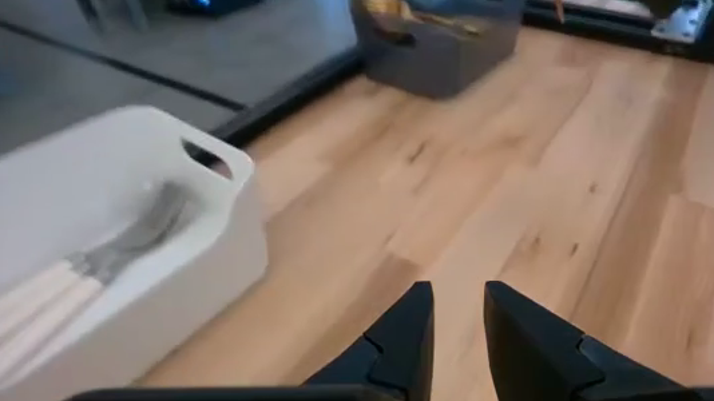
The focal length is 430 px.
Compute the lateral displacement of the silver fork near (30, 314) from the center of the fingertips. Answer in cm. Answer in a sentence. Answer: I need to move sideways to line up with the silver fork near (30, 314), and the move is 25 centimetres to the left.
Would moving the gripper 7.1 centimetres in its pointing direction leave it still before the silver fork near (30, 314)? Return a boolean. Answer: True
